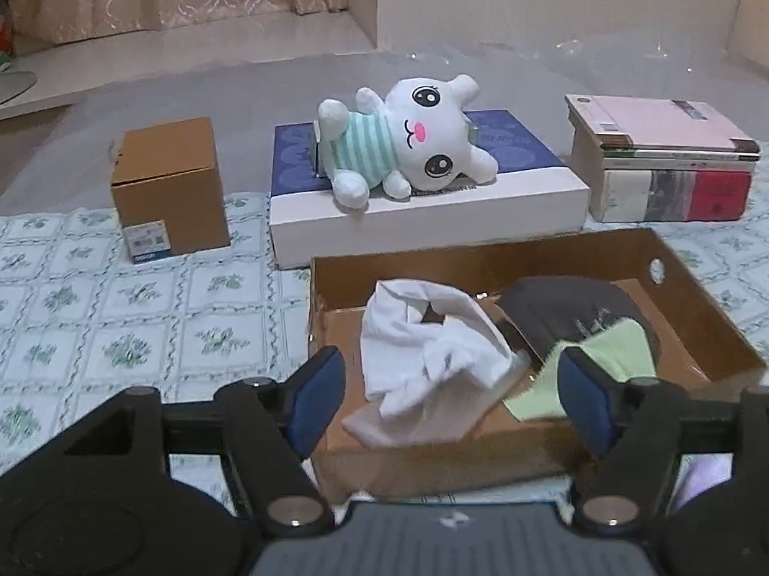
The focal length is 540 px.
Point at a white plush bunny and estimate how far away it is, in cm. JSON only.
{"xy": [405, 142], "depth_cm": 54.0}
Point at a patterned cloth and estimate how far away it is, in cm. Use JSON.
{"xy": [33, 321], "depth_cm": 42.9}
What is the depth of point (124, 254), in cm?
54.7
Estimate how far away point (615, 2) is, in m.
1.46
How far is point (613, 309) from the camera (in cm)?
44.4
